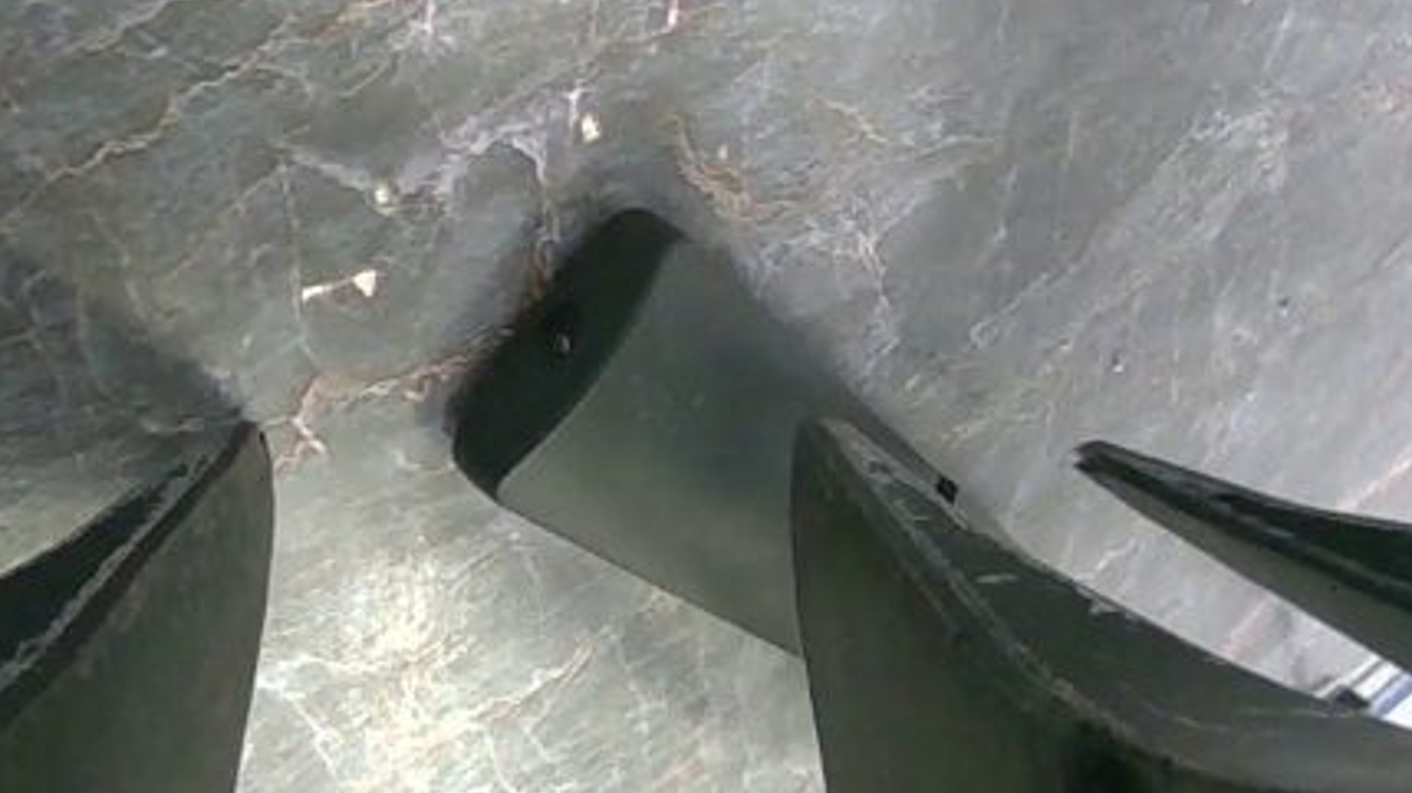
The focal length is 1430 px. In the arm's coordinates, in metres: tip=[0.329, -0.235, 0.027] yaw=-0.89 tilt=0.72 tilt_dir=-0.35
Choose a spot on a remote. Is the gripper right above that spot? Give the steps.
Remote: pixel (656, 435)
Where the gripper would land: (427, 372)
Offset right in the picture ≈ 0.024 m
Offset up in the picture ≈ -0.013 m
Picture right, in the arm's axes = (cos(yaw), sin(yaw)) = (cos(-0.89), sin(-0.89)) = (0.629, -0.777)
Picture up, in the arm's axes = (-sin(yaw), cos(yaw)) = (0.777, 0.629)
Move = offset right × picture right + offset up × picture up = 0.024 × (0.629, -0.777) + (-0.013) × (0.777, 0.629) = (0.005, -0.027) m
Target = tip + move = (0.329, -0.235) + (0.005, -0.027) = (0.334, -0.262) m
Distance to move = √(0.005² + (-0.027)²) = 0.027 m
Lined up (within 0.02 m)? 0.027 ≥ 0.02, so no
